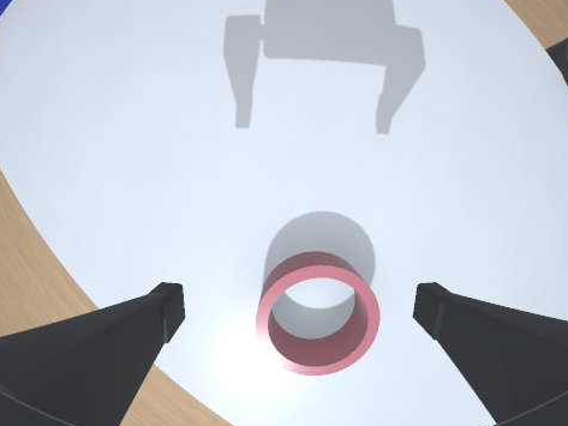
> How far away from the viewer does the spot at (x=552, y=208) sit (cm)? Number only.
25.4
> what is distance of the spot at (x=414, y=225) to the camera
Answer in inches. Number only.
10.1
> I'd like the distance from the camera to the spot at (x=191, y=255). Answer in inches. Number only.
10.2
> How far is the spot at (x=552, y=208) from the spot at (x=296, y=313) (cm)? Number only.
31.5
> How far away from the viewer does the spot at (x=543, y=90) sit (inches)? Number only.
9.6
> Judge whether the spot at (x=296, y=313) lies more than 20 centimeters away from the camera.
Yes.
